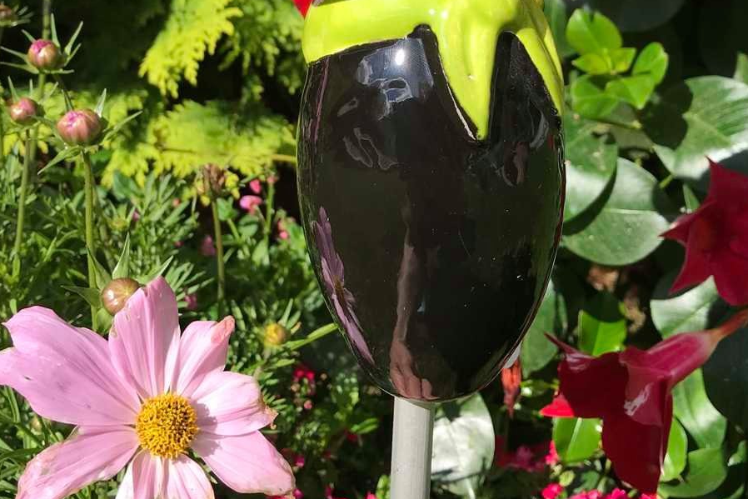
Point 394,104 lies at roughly 32.8 centimeters from the camera.
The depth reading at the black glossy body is 32.9 centimeters.
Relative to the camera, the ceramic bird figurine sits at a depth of 32.8 centimeters.
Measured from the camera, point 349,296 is 34.6 centimeters away.
